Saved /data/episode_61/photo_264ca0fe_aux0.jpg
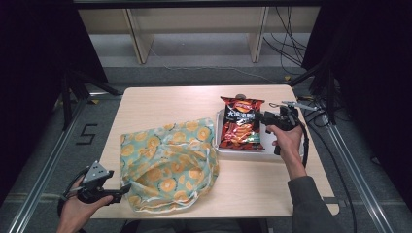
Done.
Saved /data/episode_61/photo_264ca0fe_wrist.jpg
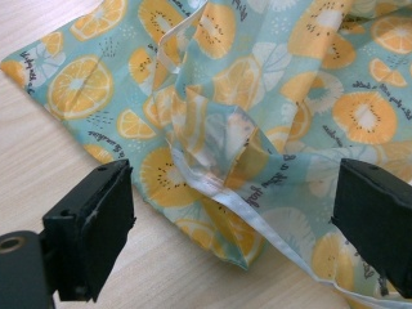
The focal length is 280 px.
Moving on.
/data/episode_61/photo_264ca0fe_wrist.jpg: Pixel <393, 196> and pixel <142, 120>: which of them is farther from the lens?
Pixel <142, 120>.

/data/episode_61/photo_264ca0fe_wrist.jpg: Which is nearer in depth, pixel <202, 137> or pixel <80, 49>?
Pixel <202, 137>.

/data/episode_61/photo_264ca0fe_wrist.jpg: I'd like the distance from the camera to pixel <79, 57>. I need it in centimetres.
22.4 centimetres.

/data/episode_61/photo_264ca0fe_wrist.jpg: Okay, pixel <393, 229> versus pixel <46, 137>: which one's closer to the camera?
Pixel <393, 229>.

